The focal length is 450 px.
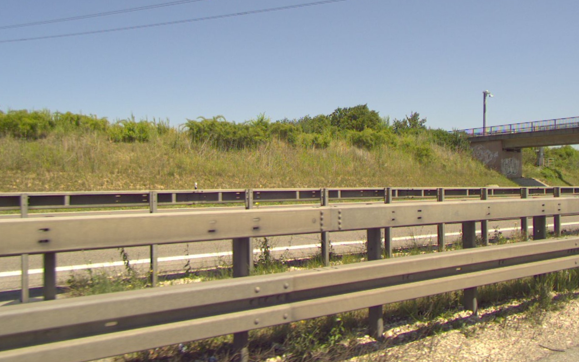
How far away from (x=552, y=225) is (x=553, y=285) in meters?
6.68

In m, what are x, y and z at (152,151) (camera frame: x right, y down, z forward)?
(-9.72, -2.00, 31.10)

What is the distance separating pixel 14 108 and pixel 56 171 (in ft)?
18.7

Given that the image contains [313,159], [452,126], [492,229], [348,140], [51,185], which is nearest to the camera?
[492,229]

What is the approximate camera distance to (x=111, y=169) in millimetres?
27545

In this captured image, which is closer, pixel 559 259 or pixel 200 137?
pixel 559 259

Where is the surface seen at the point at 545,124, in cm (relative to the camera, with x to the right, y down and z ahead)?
(2726, -584, 4915)

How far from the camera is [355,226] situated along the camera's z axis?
3677 mm

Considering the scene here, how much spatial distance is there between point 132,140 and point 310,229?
30.8m

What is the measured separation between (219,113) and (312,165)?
346 inches

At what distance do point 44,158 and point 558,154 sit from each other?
69723 mm

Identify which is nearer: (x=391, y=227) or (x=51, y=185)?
(x=391, y=227)

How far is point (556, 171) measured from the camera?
60588 millimetres

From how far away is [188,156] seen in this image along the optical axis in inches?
1264

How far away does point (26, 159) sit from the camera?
25.1 meters

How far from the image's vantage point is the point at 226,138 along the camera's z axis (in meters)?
34.8

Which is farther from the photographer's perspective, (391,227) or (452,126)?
(452,126)

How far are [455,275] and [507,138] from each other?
2185 inches

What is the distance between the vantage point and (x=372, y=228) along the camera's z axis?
148 inches

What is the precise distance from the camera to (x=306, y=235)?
347 cm

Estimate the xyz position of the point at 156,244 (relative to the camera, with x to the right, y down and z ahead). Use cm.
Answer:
(-83, 37, 275)

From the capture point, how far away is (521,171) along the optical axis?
2253 inches

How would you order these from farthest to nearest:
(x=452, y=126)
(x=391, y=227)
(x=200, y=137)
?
(x=452, y=126) > (x=200, y=137) > (x=391, y=227)
